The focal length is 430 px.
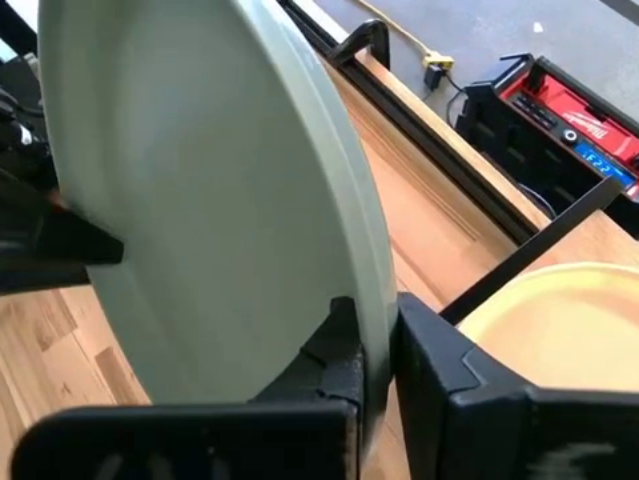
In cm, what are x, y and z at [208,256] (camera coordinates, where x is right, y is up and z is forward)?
(-4.3, -0.7, 17.1)

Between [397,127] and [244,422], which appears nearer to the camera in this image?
[244,422]

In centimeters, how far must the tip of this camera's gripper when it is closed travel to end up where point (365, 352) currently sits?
2.6

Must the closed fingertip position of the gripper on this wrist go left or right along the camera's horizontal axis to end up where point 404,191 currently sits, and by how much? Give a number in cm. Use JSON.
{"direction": "right", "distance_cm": 7.7}

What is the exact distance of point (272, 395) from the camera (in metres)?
0.061

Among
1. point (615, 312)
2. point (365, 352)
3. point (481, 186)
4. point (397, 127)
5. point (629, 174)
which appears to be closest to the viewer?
point (365, 352)

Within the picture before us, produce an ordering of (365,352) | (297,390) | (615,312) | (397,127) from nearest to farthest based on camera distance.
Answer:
(297,390), (365,352), (615,312), (397,127)

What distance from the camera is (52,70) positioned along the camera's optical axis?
0.170 meters

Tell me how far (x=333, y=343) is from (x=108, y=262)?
16.4 centimetres

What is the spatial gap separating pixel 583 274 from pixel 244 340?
0.216 metres

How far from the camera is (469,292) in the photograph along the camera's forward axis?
24.0 centimetres

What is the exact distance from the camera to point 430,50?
1.577 metres

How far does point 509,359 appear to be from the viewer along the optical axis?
25.6 centimetres

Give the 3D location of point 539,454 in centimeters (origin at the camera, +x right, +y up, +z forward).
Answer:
(2.3, -2.2, 4.3)

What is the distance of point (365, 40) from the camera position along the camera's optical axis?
511 mm

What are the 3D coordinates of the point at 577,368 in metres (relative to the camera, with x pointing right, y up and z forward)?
(0.153, -0.076, 0.249)

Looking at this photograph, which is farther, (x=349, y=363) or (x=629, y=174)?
(x=629, y=174)

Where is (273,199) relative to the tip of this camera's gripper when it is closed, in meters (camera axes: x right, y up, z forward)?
(-0.028, 0.031, 0.021)

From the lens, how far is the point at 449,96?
1497 millimetres

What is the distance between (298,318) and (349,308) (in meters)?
0.046

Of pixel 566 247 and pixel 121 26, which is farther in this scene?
pixel 566 247

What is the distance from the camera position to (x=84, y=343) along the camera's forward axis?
45.6cm

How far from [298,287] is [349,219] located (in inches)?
2.28

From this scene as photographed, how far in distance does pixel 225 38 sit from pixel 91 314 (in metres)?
0.435

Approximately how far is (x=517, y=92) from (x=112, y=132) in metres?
1.040

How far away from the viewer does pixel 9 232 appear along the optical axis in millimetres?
182

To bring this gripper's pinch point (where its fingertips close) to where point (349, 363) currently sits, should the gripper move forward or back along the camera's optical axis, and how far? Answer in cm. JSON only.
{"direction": "back", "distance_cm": 3.9}
